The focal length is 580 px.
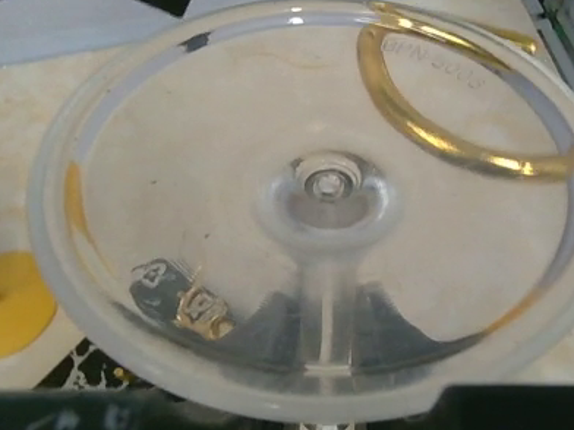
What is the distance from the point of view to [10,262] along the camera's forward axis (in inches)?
16.08

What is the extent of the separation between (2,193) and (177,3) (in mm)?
335

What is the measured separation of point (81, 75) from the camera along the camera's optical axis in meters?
0.493

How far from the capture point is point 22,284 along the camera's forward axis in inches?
15.63

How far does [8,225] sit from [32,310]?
7.5 cm

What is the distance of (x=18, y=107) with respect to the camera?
1.586ft

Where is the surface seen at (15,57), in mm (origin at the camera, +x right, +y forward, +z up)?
(-232, 512, 135)

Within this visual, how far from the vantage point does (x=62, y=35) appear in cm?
51.2

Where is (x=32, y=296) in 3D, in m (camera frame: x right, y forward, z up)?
(-0.165, 0.392, -0.053)

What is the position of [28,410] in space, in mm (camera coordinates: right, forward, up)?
(-15, 35, -11)

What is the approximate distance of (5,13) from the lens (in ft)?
1.626

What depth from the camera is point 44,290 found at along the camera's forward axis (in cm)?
39.3

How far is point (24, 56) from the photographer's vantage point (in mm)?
512

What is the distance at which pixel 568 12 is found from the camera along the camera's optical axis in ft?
1.660
